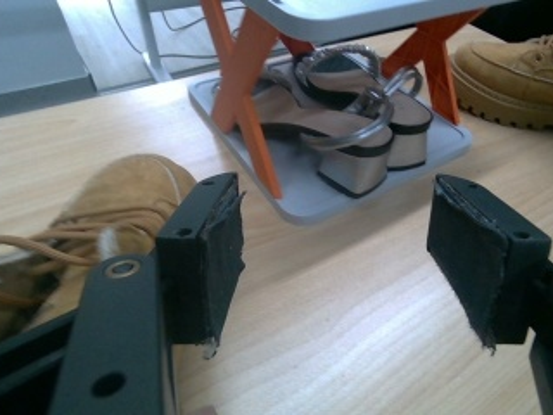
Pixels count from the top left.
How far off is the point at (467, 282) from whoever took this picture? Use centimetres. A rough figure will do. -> Maybe 9 centimetres.
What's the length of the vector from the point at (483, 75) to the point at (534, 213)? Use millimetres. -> 185 millimetres
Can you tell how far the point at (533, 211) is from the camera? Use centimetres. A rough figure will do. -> Maybe 33 centimetres.
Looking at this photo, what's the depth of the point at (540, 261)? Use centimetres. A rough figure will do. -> It's 7 centimetres away.
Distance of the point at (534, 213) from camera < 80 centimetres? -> yes
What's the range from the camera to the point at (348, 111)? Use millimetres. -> About 350 millimetres from the camera.
